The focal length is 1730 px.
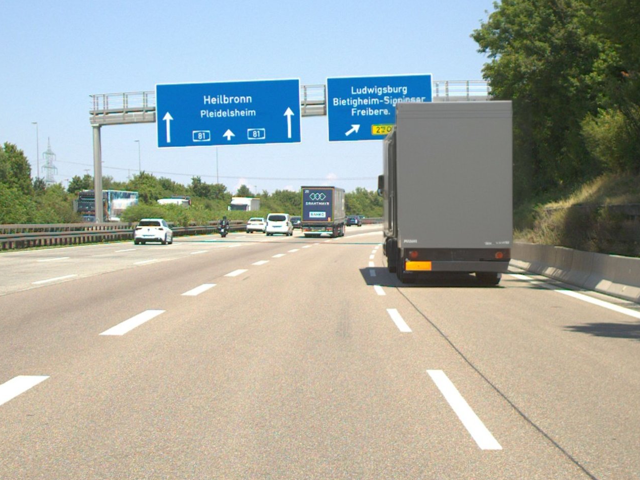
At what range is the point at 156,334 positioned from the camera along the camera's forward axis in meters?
22.7

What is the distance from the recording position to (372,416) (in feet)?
45.2

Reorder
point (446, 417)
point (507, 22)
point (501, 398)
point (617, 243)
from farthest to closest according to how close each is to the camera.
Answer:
point (507, 22) → point (617, 243) → point (501, 398) → point (446, 417)

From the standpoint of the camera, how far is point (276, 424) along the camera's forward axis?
13.1 m

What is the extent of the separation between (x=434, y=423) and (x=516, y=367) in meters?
5.12

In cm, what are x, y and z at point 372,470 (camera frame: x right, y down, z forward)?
(33, 142, 1076)

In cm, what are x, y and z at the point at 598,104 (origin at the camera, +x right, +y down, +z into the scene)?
(985, -476, 6140)

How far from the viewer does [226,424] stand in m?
13.0

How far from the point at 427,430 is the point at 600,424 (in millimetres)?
1443

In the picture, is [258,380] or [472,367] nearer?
[258,380]

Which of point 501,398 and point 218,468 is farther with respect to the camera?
point 501,398

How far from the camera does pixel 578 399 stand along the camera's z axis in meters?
15.2

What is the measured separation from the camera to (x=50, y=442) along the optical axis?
11877 mm

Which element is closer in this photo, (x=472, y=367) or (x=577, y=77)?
(x=472, y=367)

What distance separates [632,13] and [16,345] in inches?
883

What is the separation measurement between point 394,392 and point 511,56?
5454 centimetres

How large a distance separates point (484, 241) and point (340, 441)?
86.8 feet

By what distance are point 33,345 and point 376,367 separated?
14.8 ft

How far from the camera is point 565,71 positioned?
210 feet

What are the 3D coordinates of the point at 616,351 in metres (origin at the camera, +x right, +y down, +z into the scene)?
(3.52, 1.31, 20.63)

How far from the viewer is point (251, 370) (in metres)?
17.7

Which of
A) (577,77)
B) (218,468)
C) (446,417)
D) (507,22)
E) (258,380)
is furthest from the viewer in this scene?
(507,22)

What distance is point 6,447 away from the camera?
1143 centimetres
